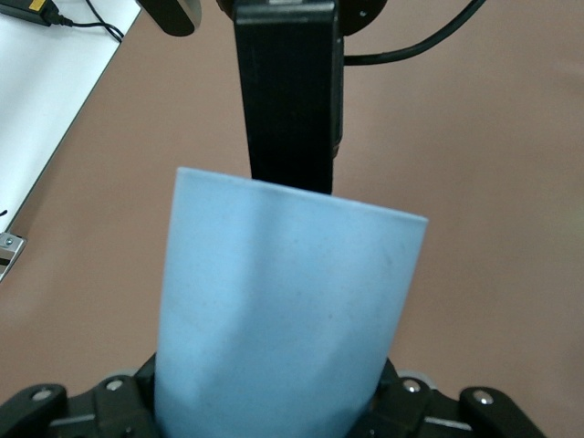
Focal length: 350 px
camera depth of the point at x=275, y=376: 9 cm.
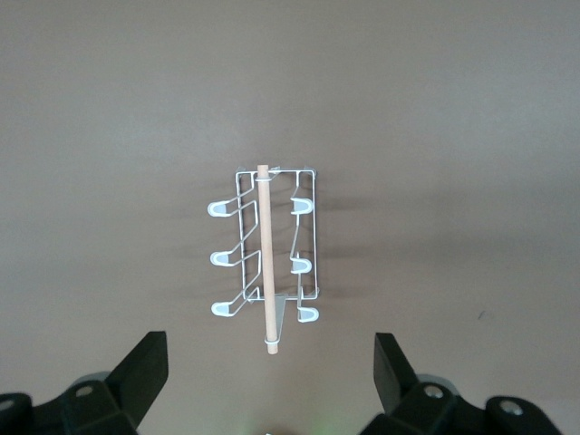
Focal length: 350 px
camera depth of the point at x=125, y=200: 62 cm.
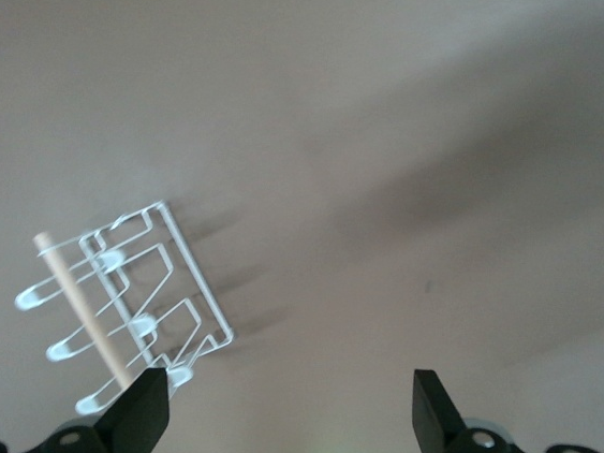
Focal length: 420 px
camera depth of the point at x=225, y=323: 62 cm.
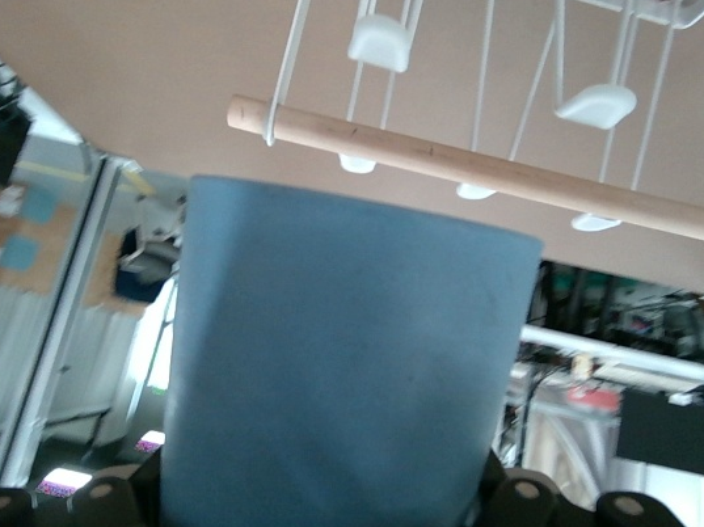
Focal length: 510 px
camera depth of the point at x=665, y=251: 76 cm.
